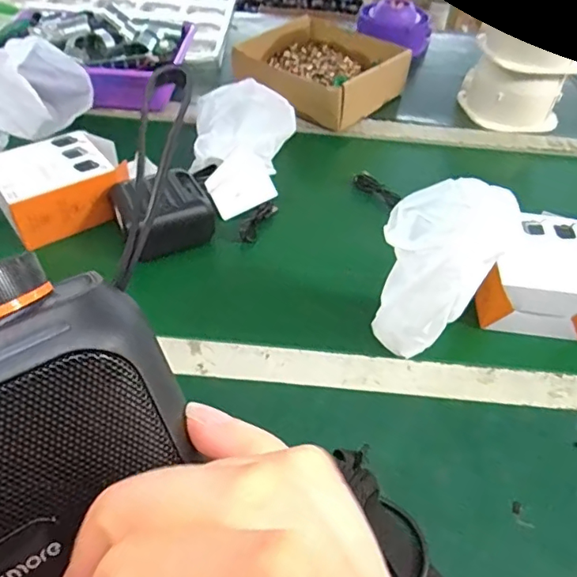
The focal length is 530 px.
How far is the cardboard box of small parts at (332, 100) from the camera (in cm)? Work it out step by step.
Opposite edges: (240, 42), (395, 98)
Physical size ≈ 25.3 cm
Size in pixels = sqrt((395 - 240)^2 + (98 - 42)^2) = 165 px
Depth = focal length * physical size / size in pixels = 530 * 25.3 / 165 = 81.3 cm
